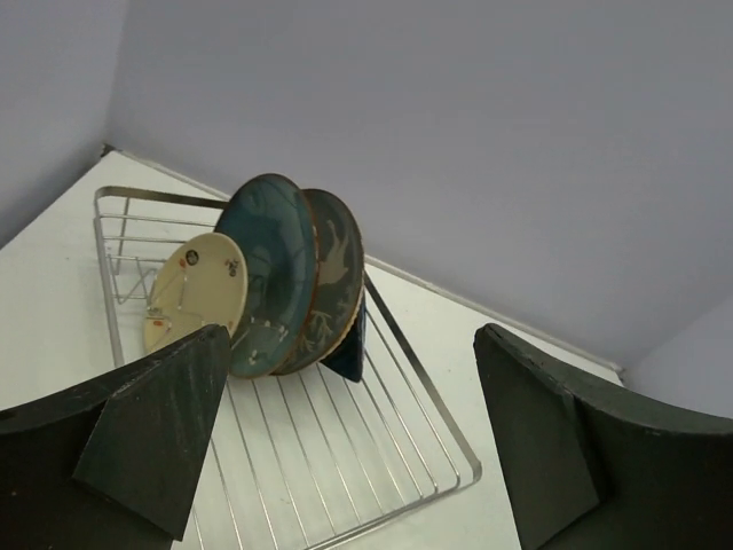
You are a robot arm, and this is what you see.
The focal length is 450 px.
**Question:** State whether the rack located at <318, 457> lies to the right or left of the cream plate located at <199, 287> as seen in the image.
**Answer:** right

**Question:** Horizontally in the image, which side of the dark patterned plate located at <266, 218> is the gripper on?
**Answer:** right

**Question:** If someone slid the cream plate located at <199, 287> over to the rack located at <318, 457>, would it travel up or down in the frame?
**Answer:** down

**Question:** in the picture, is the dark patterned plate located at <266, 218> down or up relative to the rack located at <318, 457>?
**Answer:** up

